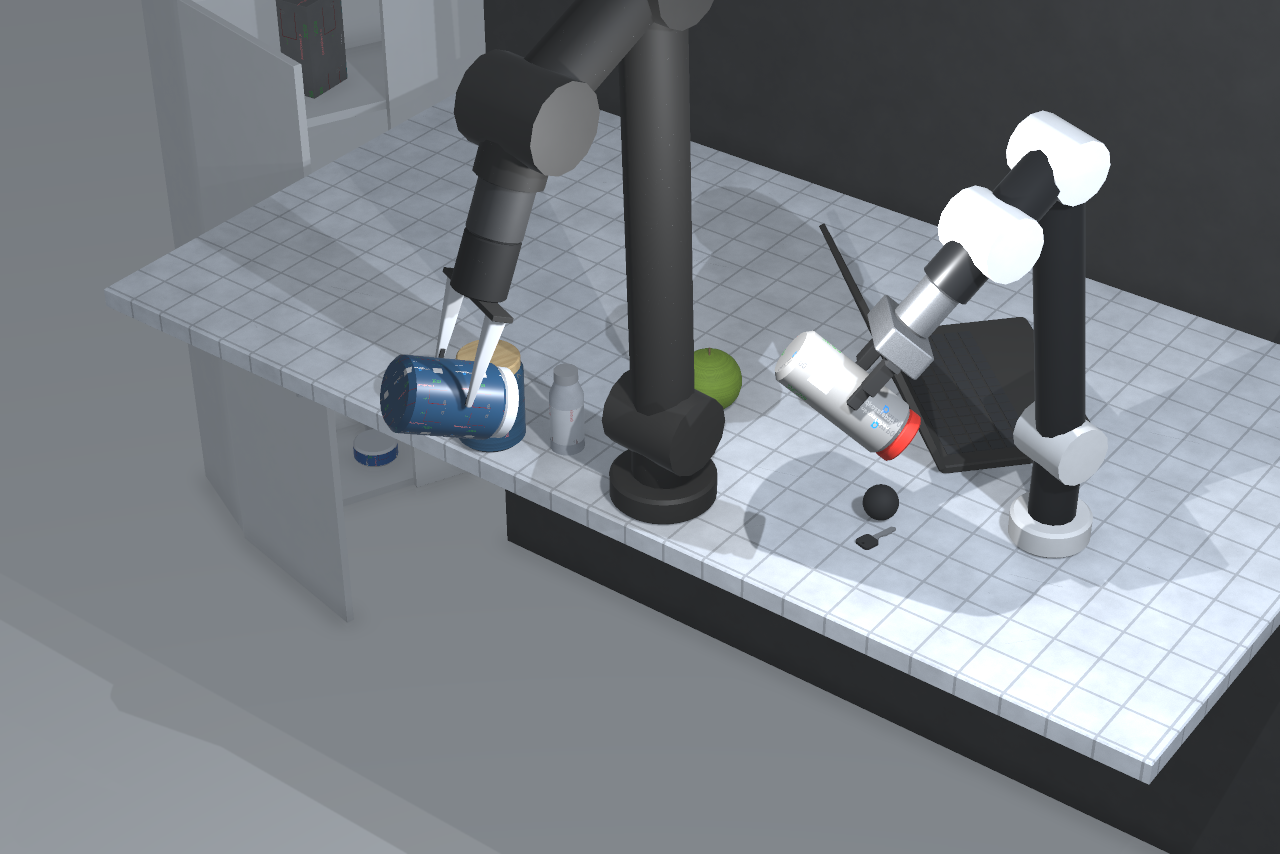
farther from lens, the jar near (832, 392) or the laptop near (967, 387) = laptop
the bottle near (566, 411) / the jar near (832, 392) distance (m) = 0.5
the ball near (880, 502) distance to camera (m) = 2.7
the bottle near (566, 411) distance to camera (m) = 2.8
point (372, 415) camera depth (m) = 2.9
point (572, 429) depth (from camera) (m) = 2.8
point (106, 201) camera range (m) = 5.3
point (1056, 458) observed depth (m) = 2.6
